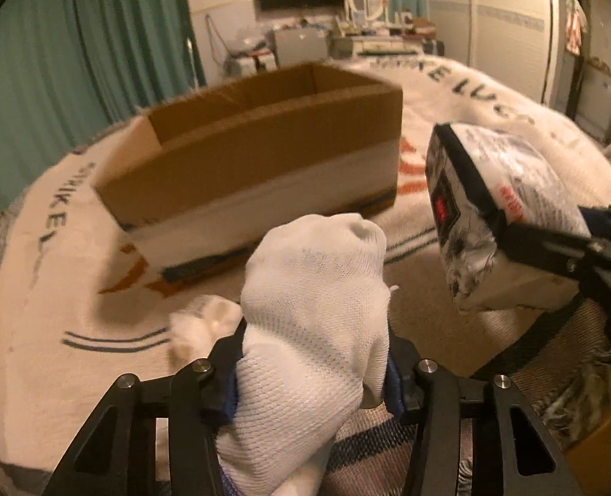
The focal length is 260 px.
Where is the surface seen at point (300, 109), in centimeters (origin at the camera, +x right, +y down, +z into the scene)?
(-0.3, -8.0, 13.7)

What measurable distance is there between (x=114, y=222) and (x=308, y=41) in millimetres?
1964

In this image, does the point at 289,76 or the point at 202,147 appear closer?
the point at 202,147

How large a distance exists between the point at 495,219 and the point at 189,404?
0.133 metres

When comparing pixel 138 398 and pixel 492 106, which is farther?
pixel 492 106

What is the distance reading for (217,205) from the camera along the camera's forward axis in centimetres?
15.8

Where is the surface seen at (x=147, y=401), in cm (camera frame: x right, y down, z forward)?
(-5.1, 4.9, 6.3)

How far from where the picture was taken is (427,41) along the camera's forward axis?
1614 millimetres

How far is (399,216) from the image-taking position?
8.61 inches

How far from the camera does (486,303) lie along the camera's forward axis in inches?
4.14

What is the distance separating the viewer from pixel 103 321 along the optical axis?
165mm

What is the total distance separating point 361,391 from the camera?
0.263 ft

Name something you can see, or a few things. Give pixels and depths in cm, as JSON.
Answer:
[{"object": "open cardboard box", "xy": [251, 162], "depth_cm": 14.9}, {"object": "crumpled white cloth", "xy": [204, 325], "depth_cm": 14.2}, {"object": "white sock", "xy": [315, 328], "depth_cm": 8.7}]

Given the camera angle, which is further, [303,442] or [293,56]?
[293,56]

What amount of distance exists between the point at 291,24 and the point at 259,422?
2234 millimetres

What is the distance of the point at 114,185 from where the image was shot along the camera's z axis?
0.122 m

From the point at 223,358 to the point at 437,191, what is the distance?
5.47 inches

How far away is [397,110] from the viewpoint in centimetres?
16.0
